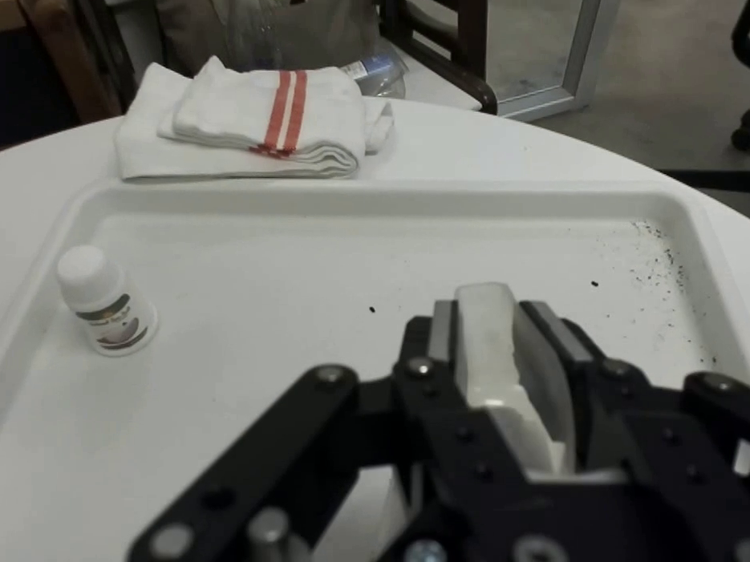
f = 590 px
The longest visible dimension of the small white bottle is 75 mm.
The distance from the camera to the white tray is 421 mm.
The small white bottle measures 35 mm across.
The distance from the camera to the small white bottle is 346 mm.
